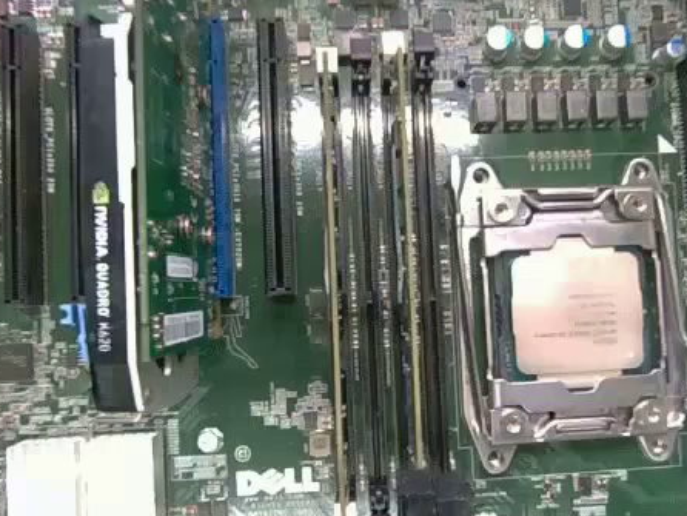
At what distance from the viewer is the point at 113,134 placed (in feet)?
0.448

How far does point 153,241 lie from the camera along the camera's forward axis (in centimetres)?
13.8

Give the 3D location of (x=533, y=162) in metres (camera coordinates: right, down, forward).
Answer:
(0.065, -0.032, 0.203)

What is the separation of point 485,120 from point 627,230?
5.9cm

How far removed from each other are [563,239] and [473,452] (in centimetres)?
7.6

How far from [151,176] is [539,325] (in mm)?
125

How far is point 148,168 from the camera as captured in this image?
0.452 ft

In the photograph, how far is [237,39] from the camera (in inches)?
8.22

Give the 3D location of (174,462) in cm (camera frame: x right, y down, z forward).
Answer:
(-5.4, 6.6, 20.0)

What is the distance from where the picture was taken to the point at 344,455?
0.194 meters

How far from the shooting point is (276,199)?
0.663 feet

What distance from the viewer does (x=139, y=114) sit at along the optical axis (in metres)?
0.137

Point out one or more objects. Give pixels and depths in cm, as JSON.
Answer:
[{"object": "square silver processor", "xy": [576, 307], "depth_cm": 19.3}, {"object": "flat green motherboard", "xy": [288, 395], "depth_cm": 20.0}]

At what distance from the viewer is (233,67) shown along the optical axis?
20.8 cm

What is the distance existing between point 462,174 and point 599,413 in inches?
3.57
